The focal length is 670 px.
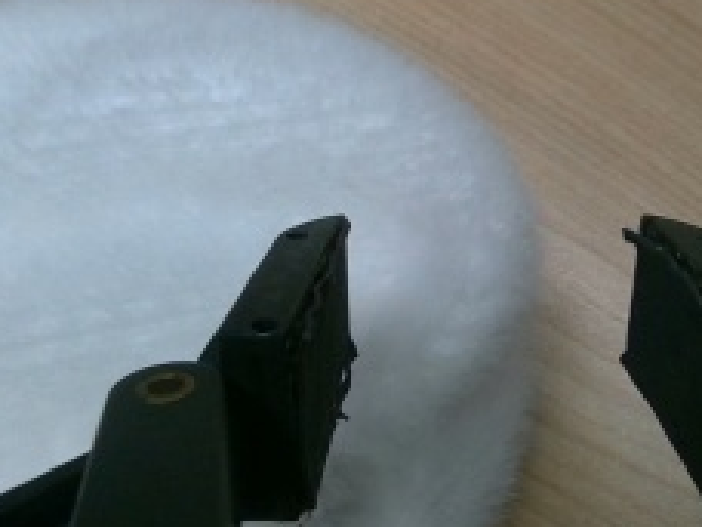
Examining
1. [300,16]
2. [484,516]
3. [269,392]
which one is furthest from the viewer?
[300,16]

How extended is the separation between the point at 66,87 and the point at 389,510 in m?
0.126

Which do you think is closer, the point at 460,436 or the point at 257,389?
the point at 257,389

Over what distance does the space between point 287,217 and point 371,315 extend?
0.030 m

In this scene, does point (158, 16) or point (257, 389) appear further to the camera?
point (158, 16)

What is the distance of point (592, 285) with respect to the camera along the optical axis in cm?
14.6

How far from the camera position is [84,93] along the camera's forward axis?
0.169 m

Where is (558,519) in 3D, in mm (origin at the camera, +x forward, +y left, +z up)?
(141, -44, -54)

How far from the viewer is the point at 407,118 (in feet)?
0.514

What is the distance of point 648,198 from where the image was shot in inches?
5.80

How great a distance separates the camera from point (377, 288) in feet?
0.500

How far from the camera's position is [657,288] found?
3.46 inches

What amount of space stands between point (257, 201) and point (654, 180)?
0.304ft

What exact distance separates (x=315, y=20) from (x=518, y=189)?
2.56 inches

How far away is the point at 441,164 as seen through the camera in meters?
0.154

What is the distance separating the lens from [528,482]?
0.469 feet

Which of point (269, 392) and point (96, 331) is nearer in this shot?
point (269, 392)

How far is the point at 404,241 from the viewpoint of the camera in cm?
15.3

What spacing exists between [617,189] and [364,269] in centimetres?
6.1

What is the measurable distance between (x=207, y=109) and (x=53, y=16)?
0.156 feet

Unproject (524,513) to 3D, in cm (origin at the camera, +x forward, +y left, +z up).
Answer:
(14.2, -3.7, -5.3)

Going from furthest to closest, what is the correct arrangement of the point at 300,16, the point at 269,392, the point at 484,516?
1. the point at 300,16
2. the point at 484,516
3. the point at 269,392

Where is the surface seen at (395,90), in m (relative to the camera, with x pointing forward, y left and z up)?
(0.158, -0.011, 0.041)
